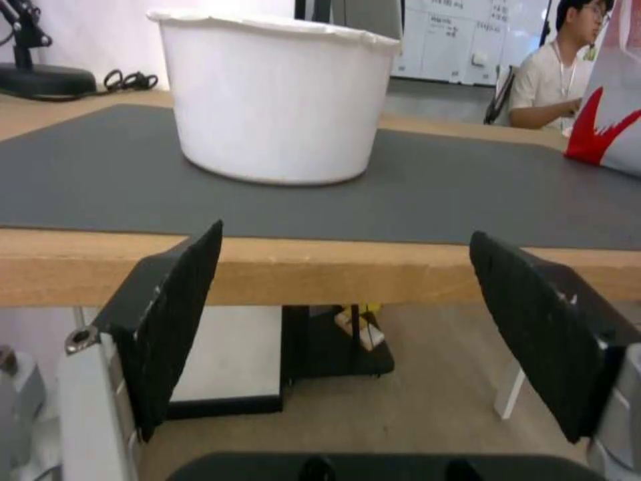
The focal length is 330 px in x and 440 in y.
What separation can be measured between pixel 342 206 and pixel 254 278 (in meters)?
0.097

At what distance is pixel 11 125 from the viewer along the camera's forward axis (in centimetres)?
35.8

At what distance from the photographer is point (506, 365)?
141.2 cm

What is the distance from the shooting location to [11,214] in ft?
0.667

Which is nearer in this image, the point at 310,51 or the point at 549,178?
the point at 310,51

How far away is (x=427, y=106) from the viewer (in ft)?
10.404

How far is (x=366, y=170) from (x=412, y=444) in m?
0.933

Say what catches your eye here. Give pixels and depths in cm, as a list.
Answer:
- bowl (274, 100): 24.9 cm

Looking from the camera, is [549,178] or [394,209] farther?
[549,178]

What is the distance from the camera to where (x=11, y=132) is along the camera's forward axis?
334mm

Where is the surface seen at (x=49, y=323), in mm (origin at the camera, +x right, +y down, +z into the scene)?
(-754, 169, 889)

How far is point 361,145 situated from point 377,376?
1.080 meters

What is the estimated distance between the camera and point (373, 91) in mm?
289

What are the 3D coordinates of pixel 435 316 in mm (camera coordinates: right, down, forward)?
(580, 283, 1632)

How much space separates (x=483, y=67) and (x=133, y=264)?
3.479 metres

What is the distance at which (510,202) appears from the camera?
12.91 inches

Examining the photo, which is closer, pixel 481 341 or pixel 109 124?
pixel 109 124

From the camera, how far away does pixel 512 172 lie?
434mm
